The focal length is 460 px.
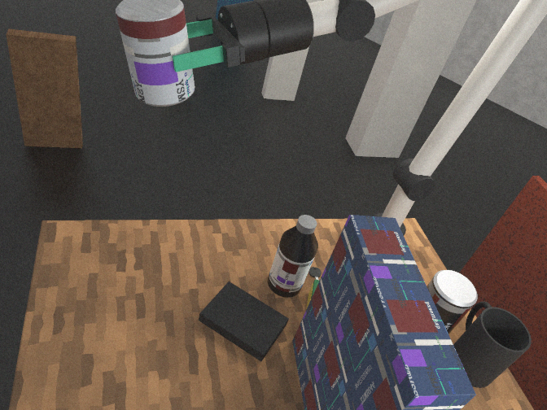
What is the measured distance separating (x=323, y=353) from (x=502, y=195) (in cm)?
216.0

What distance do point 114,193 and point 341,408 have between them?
1479mm

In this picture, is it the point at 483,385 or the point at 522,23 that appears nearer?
the point at 522,23

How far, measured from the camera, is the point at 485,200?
7.676 feet

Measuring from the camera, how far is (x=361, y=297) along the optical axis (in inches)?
19.54

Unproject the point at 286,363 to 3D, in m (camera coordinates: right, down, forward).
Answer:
(0.020, 0.240, 0.696)

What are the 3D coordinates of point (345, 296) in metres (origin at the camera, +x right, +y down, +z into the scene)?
(0.085, 0.108, 0.538)

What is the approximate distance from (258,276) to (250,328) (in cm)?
12.2

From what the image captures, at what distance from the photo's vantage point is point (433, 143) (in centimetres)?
80.0

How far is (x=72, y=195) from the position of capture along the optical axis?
1.74 meters

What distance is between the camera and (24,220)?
160.7 cm

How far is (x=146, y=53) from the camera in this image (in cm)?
50.8

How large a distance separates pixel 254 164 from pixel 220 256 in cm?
134.1

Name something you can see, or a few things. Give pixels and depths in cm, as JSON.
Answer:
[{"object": "mug", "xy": [487, 351], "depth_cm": 68.7}, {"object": "can", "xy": [155, 49], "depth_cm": 50.5}, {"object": "box", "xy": [243, 320], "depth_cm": 71.1}]

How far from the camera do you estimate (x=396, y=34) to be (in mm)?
2020

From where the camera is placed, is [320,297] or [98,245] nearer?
[320,297]

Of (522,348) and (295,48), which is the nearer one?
(295,48)

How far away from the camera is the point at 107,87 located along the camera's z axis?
2.34m
